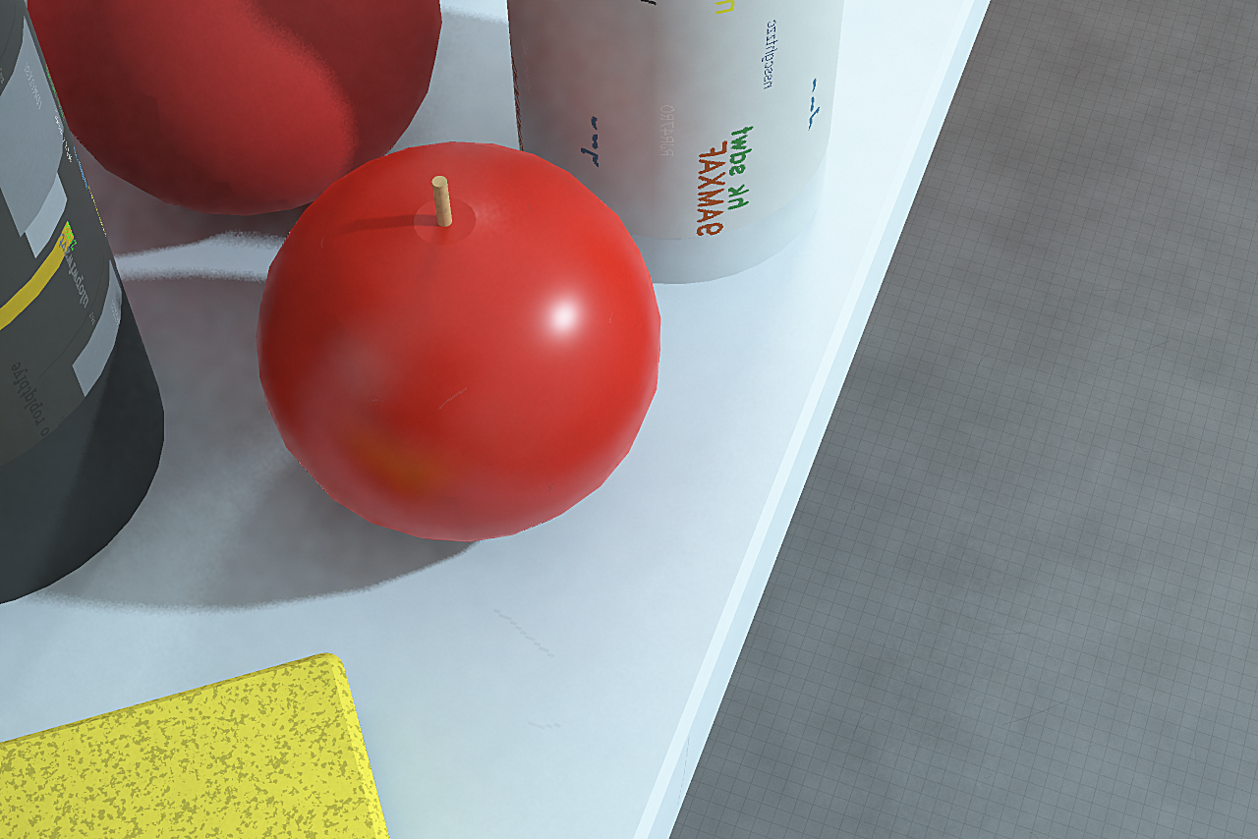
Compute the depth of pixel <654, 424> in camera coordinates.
I'd say 0.399 m.
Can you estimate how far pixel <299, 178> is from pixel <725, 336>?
Straight line: 0.093 m.
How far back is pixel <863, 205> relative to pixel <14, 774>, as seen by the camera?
0.101 m farther.
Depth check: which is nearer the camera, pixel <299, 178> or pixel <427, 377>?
Pixel <427, 377> is closer to the camera.
